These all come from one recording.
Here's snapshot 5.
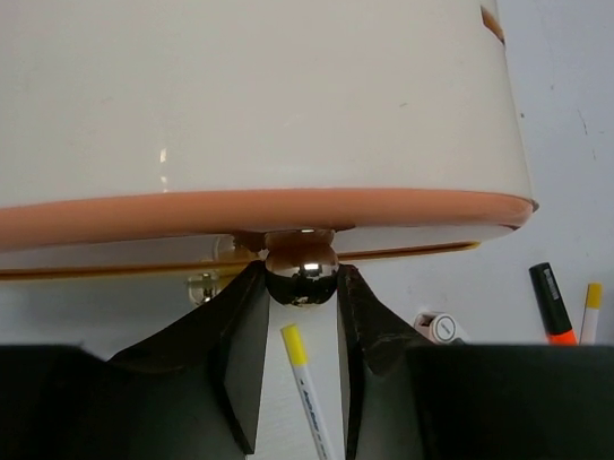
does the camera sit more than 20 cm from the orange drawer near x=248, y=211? no
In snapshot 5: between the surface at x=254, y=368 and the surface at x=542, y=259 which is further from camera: surface at x=542, y=259
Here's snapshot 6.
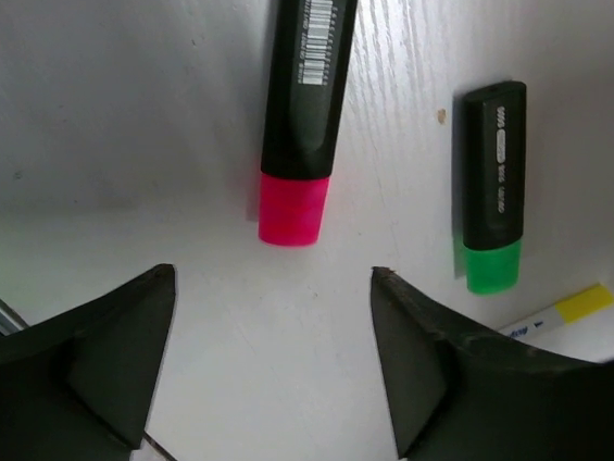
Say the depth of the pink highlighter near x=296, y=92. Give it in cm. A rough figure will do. 14
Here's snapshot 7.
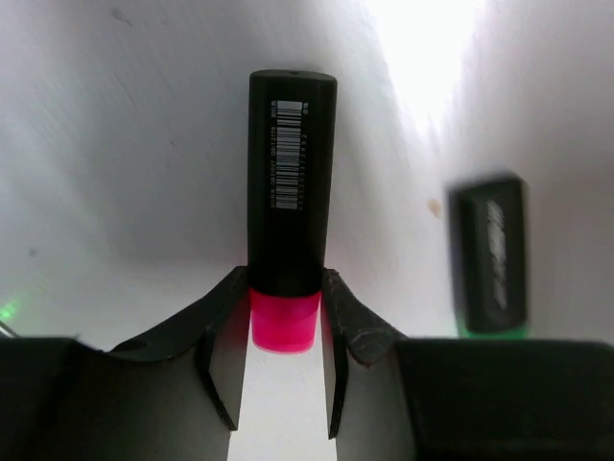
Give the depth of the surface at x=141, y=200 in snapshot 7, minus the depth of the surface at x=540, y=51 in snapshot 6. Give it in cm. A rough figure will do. -2
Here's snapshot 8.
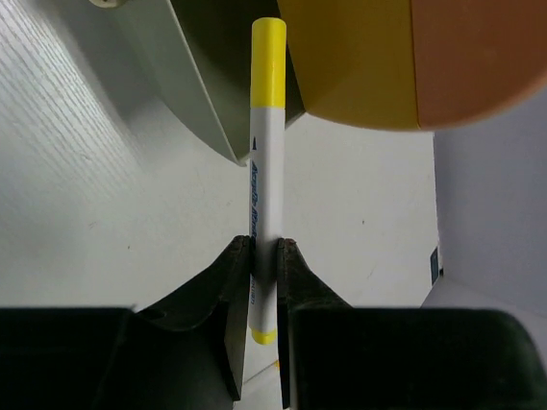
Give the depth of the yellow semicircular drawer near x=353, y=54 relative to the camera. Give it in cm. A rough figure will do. 20
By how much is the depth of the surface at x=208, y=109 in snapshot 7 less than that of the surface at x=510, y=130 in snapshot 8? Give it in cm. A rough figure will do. 45
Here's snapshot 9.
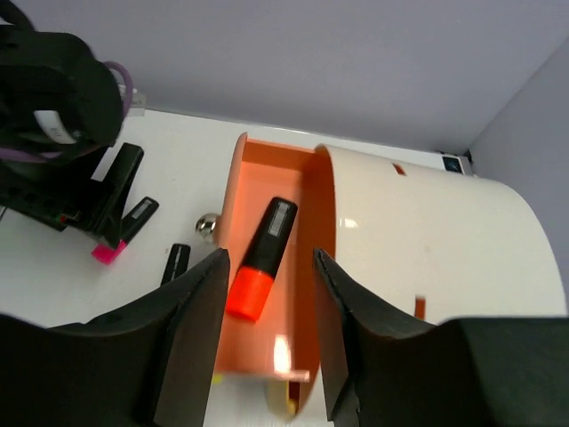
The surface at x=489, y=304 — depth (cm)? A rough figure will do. 22
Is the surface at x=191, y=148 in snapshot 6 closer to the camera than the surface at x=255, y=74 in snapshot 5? no
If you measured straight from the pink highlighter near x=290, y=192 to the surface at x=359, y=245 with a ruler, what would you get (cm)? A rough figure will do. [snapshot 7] 5
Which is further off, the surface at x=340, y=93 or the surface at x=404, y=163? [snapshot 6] surface at x=404, y=163
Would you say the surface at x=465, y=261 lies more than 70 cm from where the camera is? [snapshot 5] no
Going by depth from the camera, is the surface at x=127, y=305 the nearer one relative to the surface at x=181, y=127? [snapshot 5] no
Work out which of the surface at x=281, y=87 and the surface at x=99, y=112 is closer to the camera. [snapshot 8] surface at x=281, y=87
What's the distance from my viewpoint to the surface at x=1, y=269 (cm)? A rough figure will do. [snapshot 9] 40
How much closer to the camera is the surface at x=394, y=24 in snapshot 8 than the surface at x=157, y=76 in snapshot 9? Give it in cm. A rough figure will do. 41
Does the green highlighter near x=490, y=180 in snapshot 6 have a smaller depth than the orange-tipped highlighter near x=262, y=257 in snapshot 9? yes
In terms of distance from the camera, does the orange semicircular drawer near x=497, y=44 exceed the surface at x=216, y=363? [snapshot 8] yes
